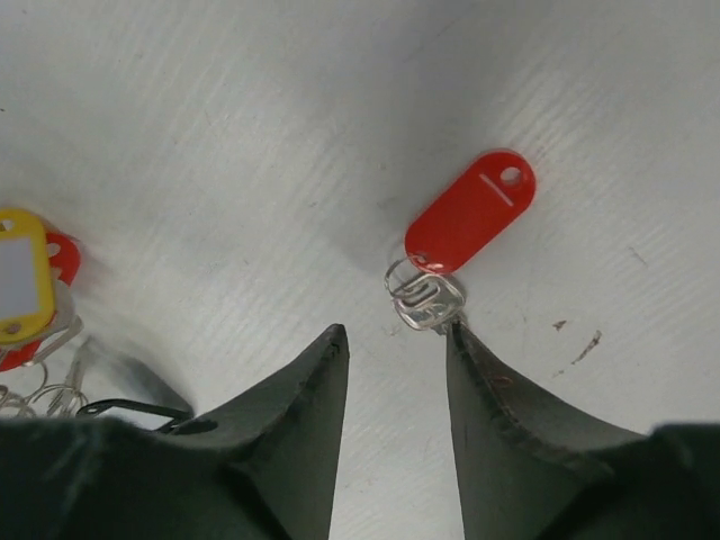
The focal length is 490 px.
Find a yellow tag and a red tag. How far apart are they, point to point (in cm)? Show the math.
Yellow tag: at (10, 293), depth ≈ 15.3 cm
Red tag: at (487, 197), depth ≈ 15.0 cm
Difference in the image plane ≈ 15.4 cm
Depth difference = 15.3 - 15.0 = 0.3 cm
Straight-line distance = √(difference in the image plane² + depth difference²) = √(15.4² + 0.3²) = 15.4 cm
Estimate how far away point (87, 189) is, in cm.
16.0
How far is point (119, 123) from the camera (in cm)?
14.8
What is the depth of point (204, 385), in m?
0.205
